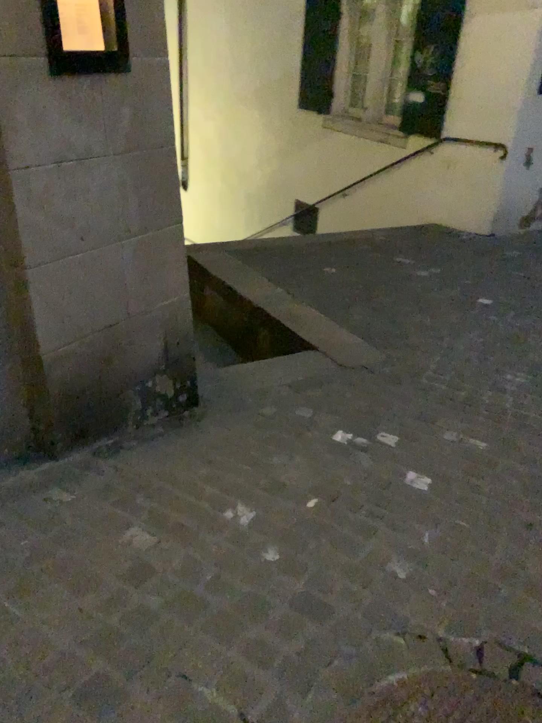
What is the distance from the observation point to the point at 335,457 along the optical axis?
2506 mm

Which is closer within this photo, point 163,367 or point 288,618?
point 288,618

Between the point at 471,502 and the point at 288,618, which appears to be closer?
the point at 288,618

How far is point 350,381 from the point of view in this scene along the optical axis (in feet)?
10.5

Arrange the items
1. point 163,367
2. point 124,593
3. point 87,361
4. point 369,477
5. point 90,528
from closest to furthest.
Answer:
point 124,593, point 90,528, point 87,361, point 369,477, point 163,367

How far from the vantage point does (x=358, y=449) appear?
8.47 feet

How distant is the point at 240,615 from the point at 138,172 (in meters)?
1.55

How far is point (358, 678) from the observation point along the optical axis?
4.99 feet

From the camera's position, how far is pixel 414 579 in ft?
6.16

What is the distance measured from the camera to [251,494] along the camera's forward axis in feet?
7.22

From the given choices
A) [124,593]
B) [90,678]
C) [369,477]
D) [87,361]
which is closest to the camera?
[90,678]

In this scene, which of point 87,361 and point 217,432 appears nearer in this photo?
point 87,361

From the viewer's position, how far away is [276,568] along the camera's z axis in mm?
1847

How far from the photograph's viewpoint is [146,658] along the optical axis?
1.48 metres

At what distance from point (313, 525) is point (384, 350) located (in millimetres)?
1684

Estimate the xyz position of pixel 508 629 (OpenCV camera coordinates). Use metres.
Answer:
(0.68, 0.79, 1.73)

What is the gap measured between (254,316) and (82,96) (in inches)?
109

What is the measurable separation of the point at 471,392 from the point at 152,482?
69.4 inches

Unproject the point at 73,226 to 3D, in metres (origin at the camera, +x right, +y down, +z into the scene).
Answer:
(-0.65, -0.42, 2.00)

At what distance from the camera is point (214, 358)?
432 cm

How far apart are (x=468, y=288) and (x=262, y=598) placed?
352 centimetres

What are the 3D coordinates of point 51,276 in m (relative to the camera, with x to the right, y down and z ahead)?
(-0.72, -0.25, 1.99)

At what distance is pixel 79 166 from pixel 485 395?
87.6 inches
